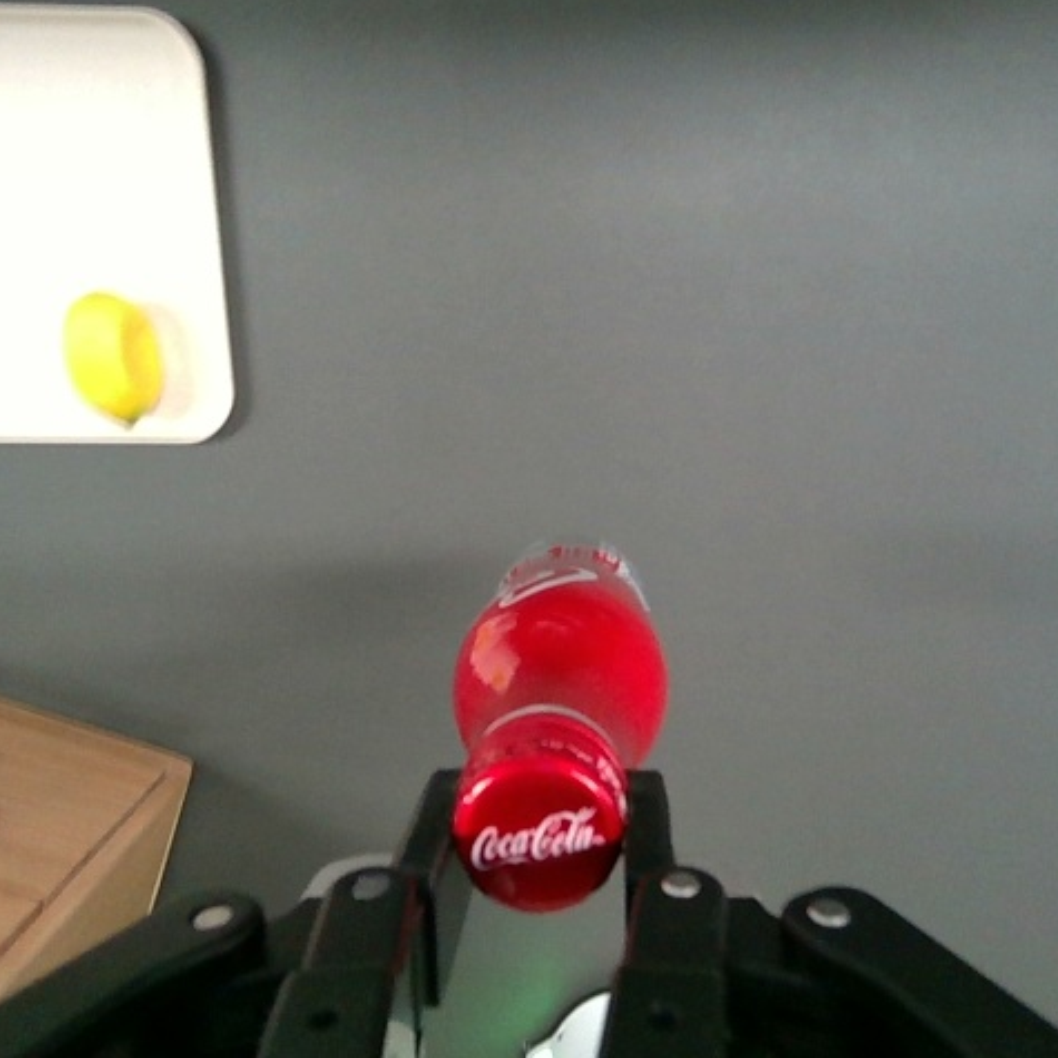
Which would the camera see as farther away: the yellow fruit or the bottle? Answer in a sentence.
Between the bottle and the yellow fruit, the one that lies farther from the camera is the yellow fruit.
Length of the yellow fruit (longest side)? Answer in a sentence.
At its longest, the yellow fruit measures roughly 0.083 meters.
